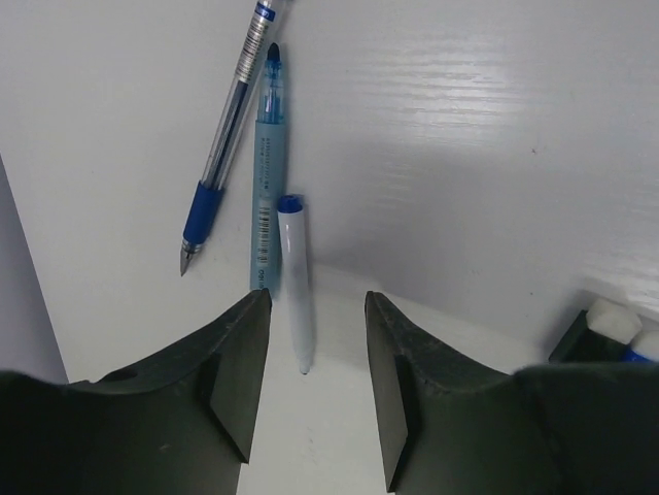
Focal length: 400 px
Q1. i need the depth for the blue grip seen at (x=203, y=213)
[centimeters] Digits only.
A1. 17.2

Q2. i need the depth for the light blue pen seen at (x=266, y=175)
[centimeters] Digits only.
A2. 15.1

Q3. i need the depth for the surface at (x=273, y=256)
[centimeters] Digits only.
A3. 16.7

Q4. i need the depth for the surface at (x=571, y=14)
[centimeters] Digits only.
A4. 10.2

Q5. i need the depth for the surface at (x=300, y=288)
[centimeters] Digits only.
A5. 17.0

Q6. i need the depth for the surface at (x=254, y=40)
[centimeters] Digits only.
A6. 13.6

